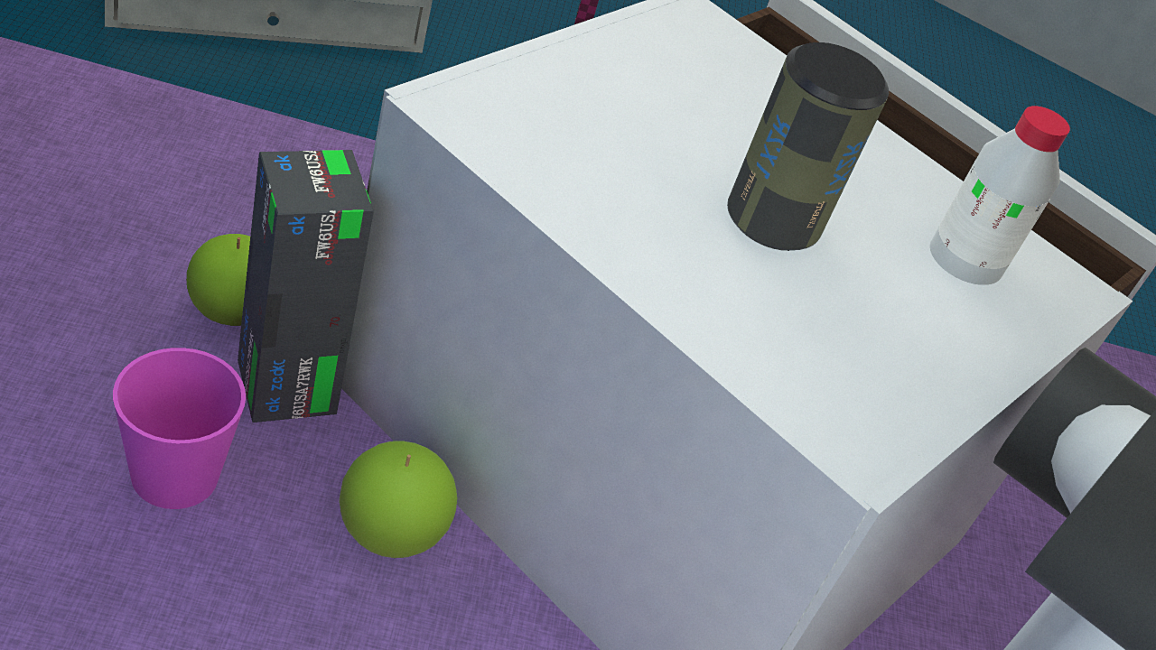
closer one? the cup near [177, 411] / pixel [212, 141] -> The cup near [177, 411].
Of the two, the can near [806, 145] and the box near [302, 282], which one is farther back? -> The box.
Please report the distance between the lens and pixel [342, 206]. Round it. -> Approximately 36 inches.
